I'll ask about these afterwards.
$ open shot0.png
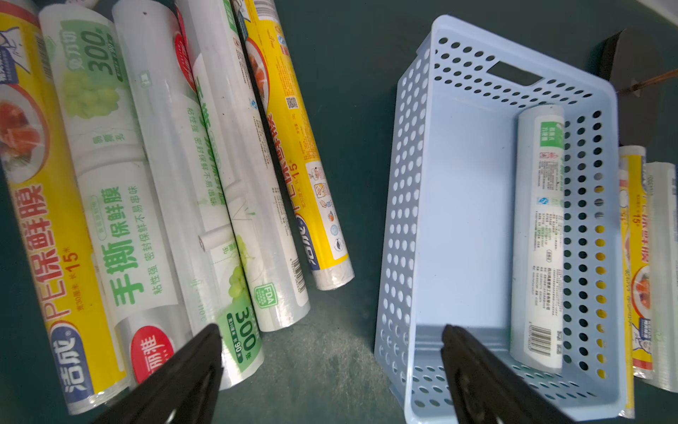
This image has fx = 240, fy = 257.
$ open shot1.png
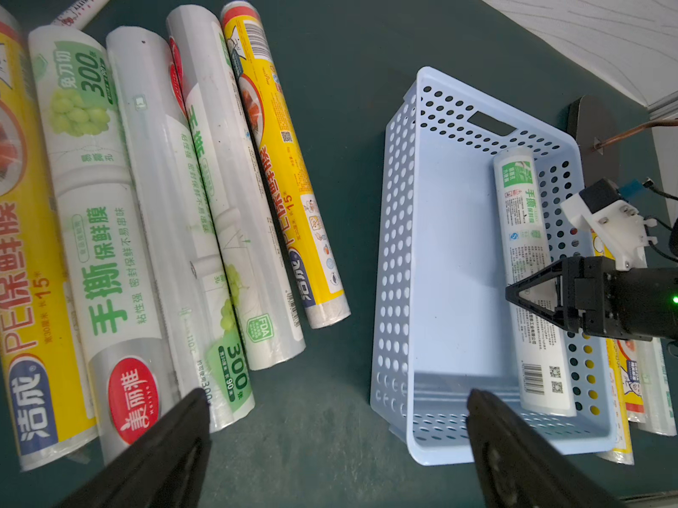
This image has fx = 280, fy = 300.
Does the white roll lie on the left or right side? left
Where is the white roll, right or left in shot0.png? right
